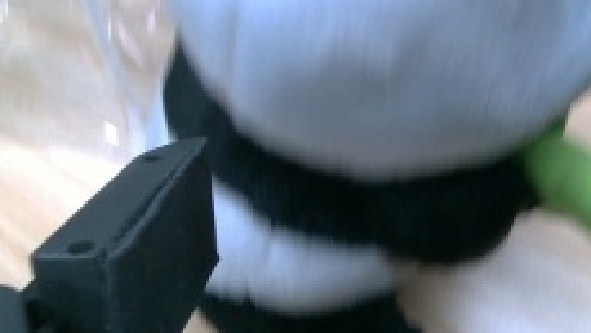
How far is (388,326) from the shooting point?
0.549 feet

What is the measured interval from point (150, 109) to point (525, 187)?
202 millimetres

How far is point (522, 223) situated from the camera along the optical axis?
0.760ft

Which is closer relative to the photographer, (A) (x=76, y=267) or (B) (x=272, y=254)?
(A) (x=76, y=267)

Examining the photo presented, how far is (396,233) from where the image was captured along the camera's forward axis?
0.133 metres

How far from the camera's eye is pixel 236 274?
148 mm

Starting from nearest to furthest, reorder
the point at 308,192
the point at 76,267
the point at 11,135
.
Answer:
1. the point at 76,267
2. the point at 308,192
3. the point at 11,135

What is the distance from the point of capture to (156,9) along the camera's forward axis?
13.73 inches

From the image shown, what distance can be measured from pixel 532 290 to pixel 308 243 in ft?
0.390

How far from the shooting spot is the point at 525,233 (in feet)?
0.749

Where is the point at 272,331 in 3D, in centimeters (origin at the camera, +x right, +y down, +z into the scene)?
(-0.6, 4.5, 15.8)

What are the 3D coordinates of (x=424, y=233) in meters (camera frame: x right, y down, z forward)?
(0.031, 0.016, 0.131)

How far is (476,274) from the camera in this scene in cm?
21.8

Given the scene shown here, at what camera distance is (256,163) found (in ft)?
0.446

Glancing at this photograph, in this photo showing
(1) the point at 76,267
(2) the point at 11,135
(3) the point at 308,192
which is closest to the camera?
(1) the point at 76,267

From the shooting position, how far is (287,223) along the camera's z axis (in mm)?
138

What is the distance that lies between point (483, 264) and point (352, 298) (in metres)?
0.089

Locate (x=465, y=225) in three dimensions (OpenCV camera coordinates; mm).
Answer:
(41, 14, 131)

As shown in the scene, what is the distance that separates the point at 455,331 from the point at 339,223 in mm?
95

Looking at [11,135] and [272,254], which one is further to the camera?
[11,135]

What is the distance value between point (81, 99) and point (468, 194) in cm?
22.5

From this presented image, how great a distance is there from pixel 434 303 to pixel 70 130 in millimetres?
184
